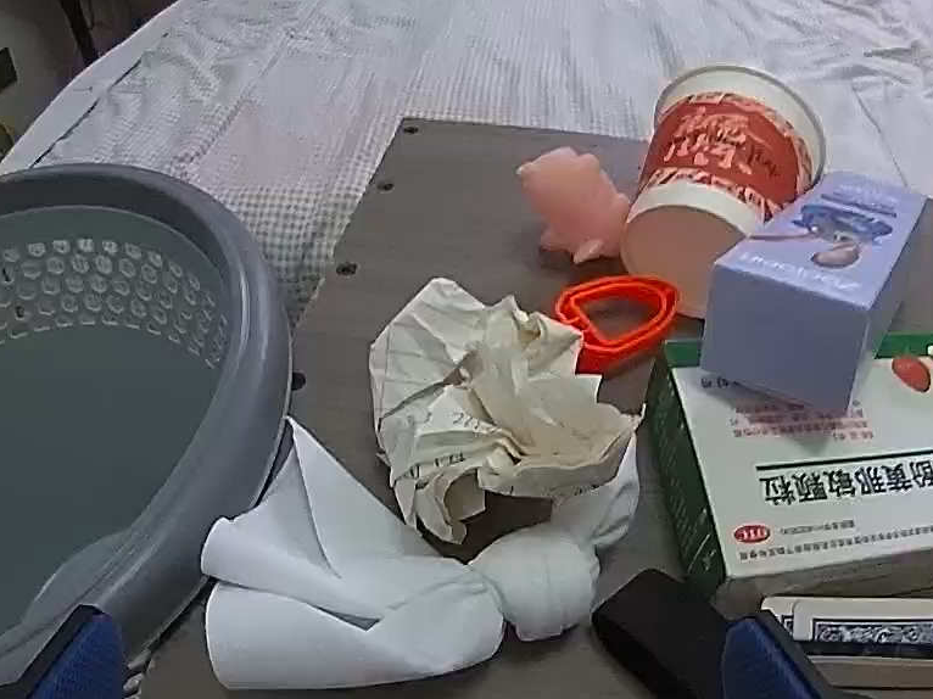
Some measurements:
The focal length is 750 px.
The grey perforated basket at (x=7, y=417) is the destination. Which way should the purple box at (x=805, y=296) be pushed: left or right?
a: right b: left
b: left
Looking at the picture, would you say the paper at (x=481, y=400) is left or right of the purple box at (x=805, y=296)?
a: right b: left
b: left
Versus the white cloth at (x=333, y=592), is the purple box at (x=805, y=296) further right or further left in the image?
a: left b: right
b: right
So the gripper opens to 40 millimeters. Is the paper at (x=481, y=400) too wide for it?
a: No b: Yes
b: Yes
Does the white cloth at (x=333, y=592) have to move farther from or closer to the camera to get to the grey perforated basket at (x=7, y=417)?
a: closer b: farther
b: farther
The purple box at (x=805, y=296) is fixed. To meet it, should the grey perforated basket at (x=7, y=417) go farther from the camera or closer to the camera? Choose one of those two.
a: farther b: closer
b: closer
